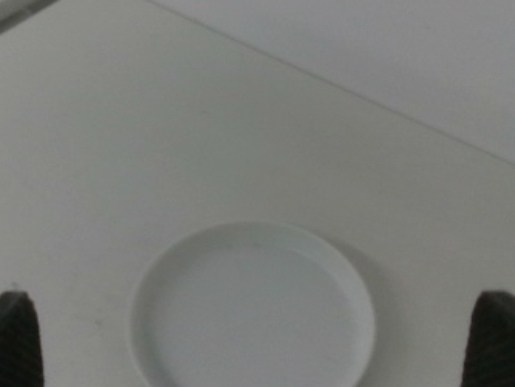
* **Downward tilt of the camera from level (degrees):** 47
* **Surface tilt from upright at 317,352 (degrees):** 89
